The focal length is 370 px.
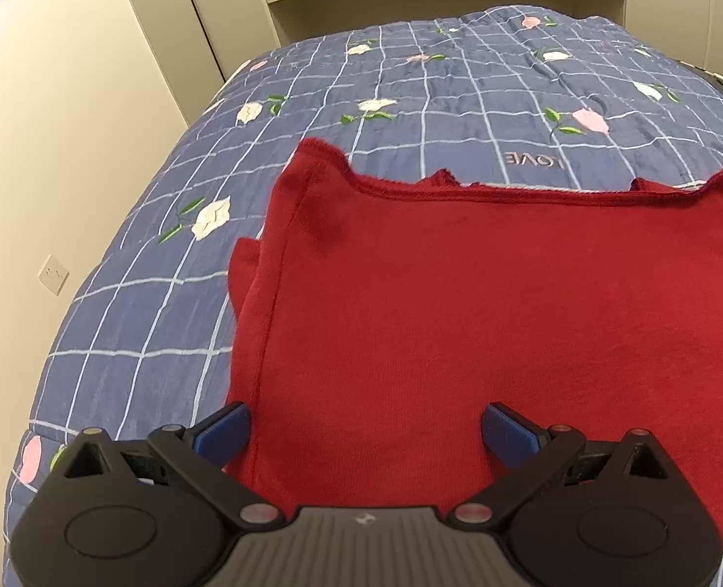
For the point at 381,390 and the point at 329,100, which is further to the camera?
the point at 329,100

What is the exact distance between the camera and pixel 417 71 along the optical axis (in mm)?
464

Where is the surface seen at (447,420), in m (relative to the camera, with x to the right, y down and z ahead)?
(0.037, 0.054, 0.146)

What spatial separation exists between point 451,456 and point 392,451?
0.98 inches

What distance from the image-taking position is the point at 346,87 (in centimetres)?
45.9

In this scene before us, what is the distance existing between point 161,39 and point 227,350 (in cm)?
159.1

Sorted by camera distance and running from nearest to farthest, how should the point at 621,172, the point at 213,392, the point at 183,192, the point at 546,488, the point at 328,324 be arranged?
1. the point at 546,488
2. the point at 328,324
3. the point at 213,392
4. the point at 621,172
5. the point at 183,192

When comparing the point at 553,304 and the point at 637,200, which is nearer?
the point at 553,304

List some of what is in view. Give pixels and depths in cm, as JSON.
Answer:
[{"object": "red garment", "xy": [462, 313], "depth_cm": 18.3}, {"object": "blue floral checked bedspread", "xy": [486, 92], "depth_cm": 39.0}]

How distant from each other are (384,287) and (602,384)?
12.7cm

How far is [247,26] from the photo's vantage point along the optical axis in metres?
1.070

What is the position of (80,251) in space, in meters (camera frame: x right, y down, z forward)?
(-0.908, -0.155, 0.912)

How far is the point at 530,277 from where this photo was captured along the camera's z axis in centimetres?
19.1

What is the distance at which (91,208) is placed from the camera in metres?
0.956

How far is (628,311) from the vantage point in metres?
0.163

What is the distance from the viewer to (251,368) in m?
0.154

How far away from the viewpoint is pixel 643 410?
12.6cm

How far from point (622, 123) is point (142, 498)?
0.488 metres
